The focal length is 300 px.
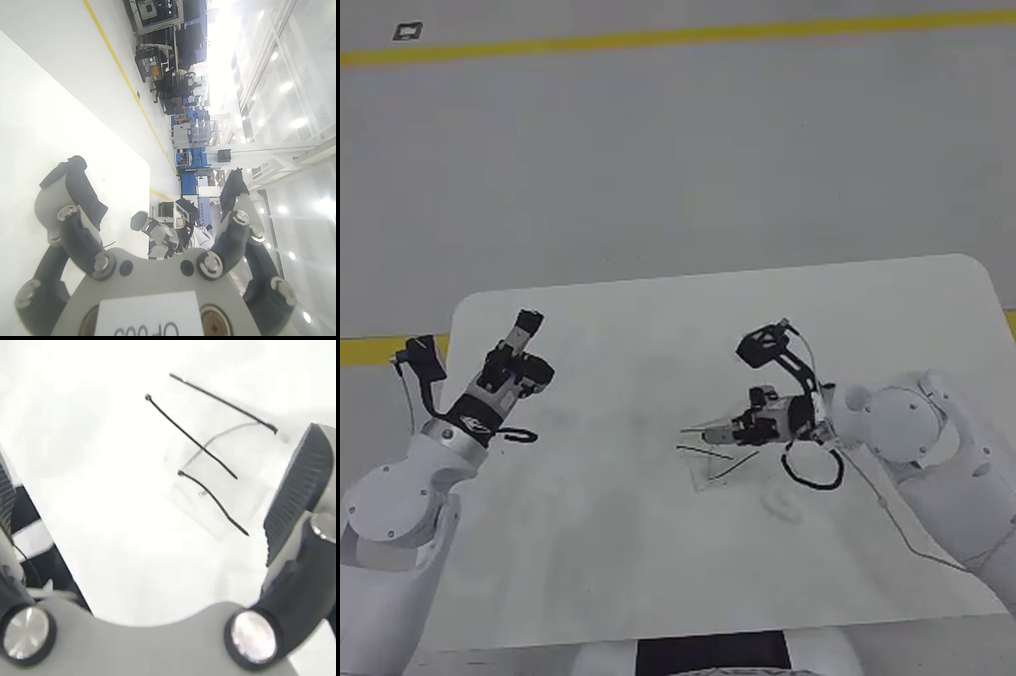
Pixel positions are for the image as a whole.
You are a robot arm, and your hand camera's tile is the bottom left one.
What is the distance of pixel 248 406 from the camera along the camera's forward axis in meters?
0.22

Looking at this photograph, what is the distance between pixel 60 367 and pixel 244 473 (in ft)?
0.88

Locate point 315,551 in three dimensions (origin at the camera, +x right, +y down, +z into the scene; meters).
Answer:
(0.034, 0.008, 0.078)

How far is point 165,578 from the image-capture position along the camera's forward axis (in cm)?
30.3

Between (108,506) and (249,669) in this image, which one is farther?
(108,506)

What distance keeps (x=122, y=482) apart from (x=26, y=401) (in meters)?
0.21

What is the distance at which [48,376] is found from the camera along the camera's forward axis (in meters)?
0.35

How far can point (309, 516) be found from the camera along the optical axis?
8.3 centimetres

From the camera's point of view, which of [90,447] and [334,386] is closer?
[334,386]

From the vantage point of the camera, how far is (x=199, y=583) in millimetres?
282

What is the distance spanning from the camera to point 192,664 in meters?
0.07

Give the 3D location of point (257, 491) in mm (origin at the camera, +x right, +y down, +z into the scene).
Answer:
(66, -15, 234)

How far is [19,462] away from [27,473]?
0.03 metres

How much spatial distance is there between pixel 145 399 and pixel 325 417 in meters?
0.16

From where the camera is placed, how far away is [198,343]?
23.3 centimetres

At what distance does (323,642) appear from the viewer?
0.23 metres

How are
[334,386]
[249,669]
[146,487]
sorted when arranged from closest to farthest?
1. [249,669]
2. [334,386]
3. [146,487]
